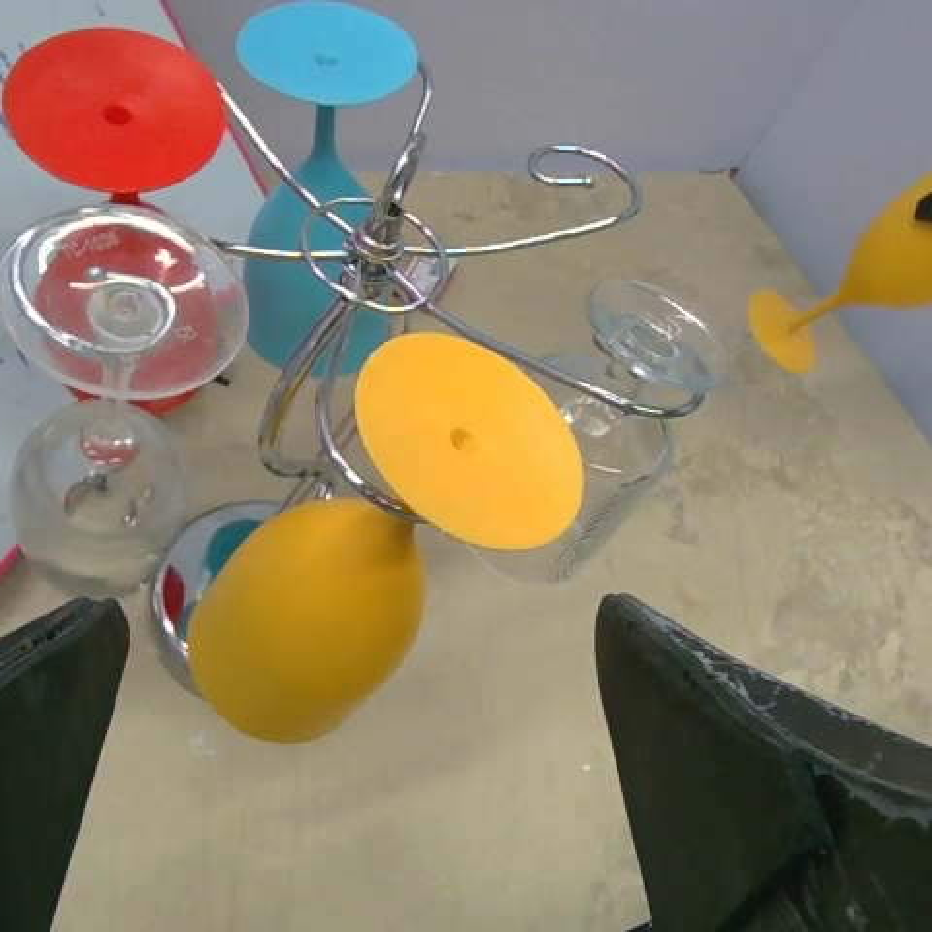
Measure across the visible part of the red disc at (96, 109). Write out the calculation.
Actual span ≈ 7.3 cm
Edges: (4, 109), (224, 109)
Span in the image = 224 − 4 = 220 px
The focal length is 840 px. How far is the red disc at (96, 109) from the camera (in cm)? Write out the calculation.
Depth = focal length × actual span / span in the image = 840 × 7.3 / 220 = 27.9 cm
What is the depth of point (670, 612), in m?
0.646
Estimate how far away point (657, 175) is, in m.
0.992
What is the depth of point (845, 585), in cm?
70.9
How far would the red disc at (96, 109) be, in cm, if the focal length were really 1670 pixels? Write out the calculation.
Depth = focal length × actual span / span in the image = 1670 × 7.3 / 220 = 55.4 cm
